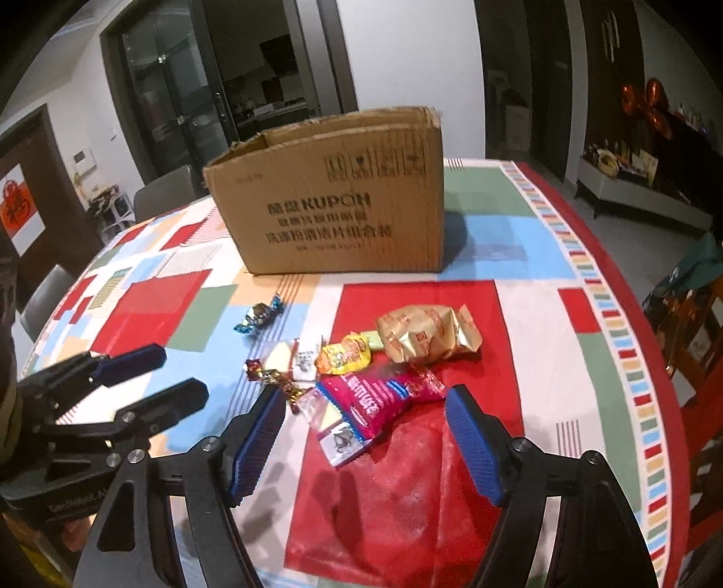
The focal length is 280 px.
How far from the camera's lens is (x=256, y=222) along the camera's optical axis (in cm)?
26.4

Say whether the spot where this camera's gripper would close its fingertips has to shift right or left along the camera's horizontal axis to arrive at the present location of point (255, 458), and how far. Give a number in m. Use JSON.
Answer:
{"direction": "left", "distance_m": 0.038}

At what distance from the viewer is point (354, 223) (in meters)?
0.249

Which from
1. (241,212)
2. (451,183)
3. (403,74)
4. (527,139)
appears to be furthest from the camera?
(527,139)

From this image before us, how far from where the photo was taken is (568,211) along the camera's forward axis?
33.0cm

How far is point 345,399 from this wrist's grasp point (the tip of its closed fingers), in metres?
0.053

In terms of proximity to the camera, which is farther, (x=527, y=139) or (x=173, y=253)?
(x=527, y=139)

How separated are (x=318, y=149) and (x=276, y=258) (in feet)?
0.464

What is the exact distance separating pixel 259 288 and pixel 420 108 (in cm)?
29.3

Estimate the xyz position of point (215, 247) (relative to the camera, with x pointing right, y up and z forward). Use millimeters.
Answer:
(-255, 109, 416)

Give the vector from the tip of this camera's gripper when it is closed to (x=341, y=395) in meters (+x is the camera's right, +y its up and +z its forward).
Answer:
(-0.017, -0.019, 0.049)

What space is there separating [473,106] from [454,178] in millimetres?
919

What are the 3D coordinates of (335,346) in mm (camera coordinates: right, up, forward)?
(-24, -28, 219)

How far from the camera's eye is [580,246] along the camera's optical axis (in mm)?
274

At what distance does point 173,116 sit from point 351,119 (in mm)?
1745

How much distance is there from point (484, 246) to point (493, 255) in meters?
0.020

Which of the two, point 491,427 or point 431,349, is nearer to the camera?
point 491,427

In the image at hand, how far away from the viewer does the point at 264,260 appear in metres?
0.306

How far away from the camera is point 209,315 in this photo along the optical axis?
298mm

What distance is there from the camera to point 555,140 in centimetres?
187.2

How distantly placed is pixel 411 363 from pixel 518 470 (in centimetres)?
13.4

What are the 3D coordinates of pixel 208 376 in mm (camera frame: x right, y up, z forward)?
(-153, -63, 237)

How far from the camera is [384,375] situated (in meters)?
0.183

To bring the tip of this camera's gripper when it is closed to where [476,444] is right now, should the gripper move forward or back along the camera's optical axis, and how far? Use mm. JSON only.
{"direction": "back", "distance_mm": 47}

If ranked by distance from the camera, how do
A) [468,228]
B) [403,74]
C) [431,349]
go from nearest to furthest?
[431,349], [468,228], [403,74]

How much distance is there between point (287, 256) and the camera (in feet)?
0.969
